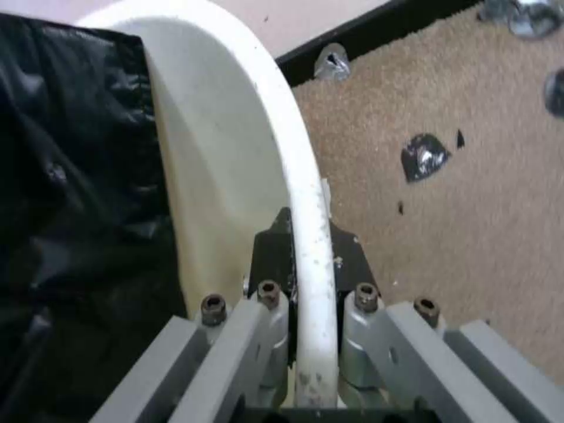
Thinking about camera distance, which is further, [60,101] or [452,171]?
[452,171]

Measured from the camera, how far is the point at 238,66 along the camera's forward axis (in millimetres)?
129

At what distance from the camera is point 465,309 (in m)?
0.35

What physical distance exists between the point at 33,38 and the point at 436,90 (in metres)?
0.46

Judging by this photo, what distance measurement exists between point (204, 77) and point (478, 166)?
376 millimetres

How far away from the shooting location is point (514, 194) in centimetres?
35.6

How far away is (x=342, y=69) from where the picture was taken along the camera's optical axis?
1.587 ft

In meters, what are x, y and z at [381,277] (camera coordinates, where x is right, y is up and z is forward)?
(0.134, -0.065, 0.389)

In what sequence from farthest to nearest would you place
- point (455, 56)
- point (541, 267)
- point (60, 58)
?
point (455, 56) > point (541, 267) > point (60, 58)

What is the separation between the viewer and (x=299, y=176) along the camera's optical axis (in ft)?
0.35

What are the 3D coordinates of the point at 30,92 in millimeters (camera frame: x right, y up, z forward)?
(-136, 49, 153)

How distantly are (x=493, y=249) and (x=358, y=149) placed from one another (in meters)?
0.20

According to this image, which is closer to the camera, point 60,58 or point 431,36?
point 60,58

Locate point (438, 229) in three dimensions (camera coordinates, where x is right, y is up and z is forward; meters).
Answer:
(0.207, -0.015, 0.378)

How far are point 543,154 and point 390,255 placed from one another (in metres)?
0.21

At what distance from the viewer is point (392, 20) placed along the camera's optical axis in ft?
1.47

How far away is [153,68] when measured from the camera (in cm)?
17.6

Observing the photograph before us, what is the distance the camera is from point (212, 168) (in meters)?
0.20

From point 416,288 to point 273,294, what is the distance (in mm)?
337

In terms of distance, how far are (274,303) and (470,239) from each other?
364mm

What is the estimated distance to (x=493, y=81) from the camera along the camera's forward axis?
0.40 meters

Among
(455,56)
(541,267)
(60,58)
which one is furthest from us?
(455,56)

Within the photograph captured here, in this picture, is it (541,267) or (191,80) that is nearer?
(191,80)
